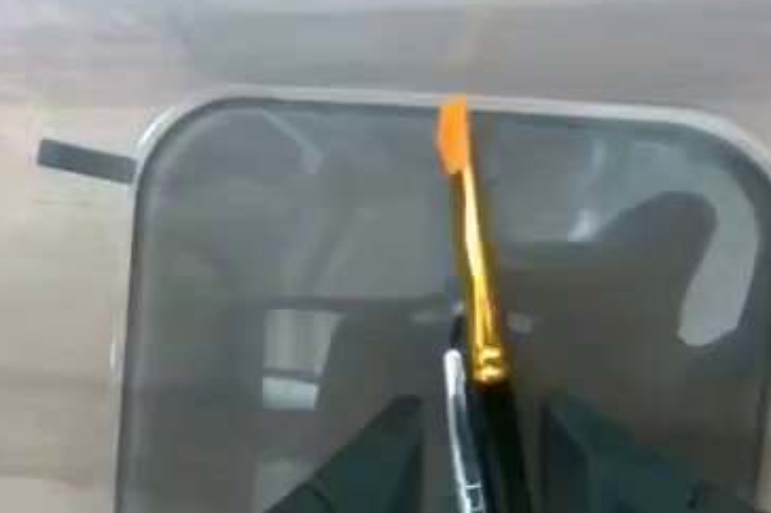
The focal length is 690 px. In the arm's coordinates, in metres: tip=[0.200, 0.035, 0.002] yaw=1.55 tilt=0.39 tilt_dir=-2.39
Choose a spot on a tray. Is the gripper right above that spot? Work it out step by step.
Tray: pixel (242, 361)
Going straight down, the gripper lands at: (511, 414)
Gap right in the picture: about -0.053 m
Gap up in the picture: about 0.007 m
Picture right, in the arm's axes = (cos(yaw), sin(yaw)) = (cos(1.55), sin(1.55)) = (0.021, 1.000)
Picture up, in the arm's axes = (-sin(yaw), cos(yaw)) = (-1.000, 0.021)
Move = gap right * picture right + gap up * picture up = -0.053 * (0.021, 1.000) + 0.007 * (-1.000, 0.021) = (-0.008, -0.053) m
Target = tip + move = (0.200, 0.035) + (-0.008, -0.053) = (0.192, -0.018) m
Distance to move = sqrt((-0.008)^2 + (-0.053)^2) = 0.054 m
Lined up (within 0.02 m)? 0.054 >= 0.02, so no
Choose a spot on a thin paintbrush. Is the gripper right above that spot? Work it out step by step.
Thin paintbrush: pixel (464, 255)
Going straight down, the gripper lands at: (511, 414)
Gap right in the picture: about -0.009 m
Gap up in the picture: about 0.028 m
Picture right, in the arm's axes = (cos(yaw), sin(yaw)) = (cos(1.55), sin(1.55)) = (0.021, 1.000)
Picture up, in the arm's axes = (-sin(yaw), cos(yaw)) = (-1.000, 0.021)
Move = gap right * picture right + gap up * picture up = -0.009 * (0.021, 1.000) + 0.028 * (-1.000, 0.021) = (-0.028, -0.008) m
Target = tip + move = (0.200, 0.035) + (-0.028, -0.008) = (0.172, 0.027) m
Distance to move = sqrt((-0.028)^2 + (-0.008)^2) = 0.029 m
Lined up (within 0.02 m)? 0.029 >= 0.02, so no
